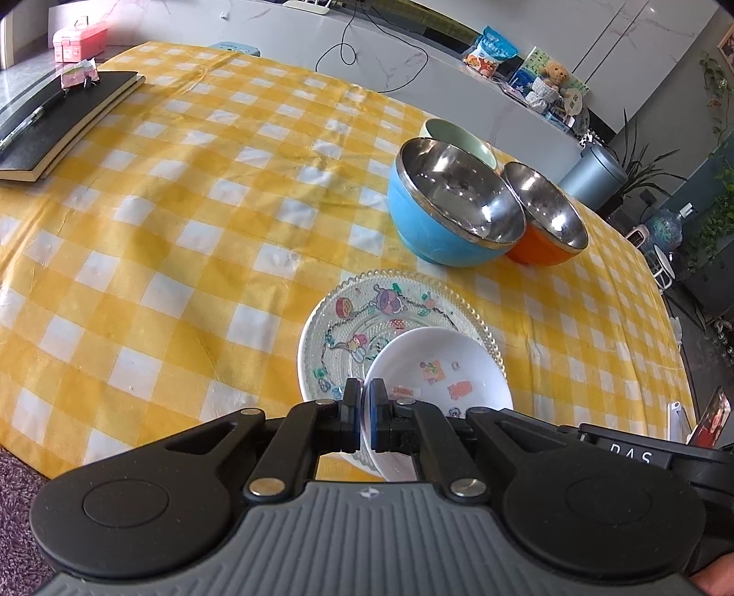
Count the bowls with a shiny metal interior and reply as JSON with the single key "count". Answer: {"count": 2}
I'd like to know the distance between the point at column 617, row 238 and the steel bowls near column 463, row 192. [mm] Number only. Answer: 545
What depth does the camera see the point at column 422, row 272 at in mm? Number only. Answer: 299
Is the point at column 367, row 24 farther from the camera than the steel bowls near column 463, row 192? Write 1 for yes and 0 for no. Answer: 1
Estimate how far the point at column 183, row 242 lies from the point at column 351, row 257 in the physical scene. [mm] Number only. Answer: 134
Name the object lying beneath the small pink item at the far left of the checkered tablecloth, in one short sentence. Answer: A black notebook is beneath the small pink item.
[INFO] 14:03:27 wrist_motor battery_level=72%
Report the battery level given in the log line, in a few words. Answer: 72%
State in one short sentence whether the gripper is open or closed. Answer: The gripper is nearly closed, with only a narrow gap between its jaws.
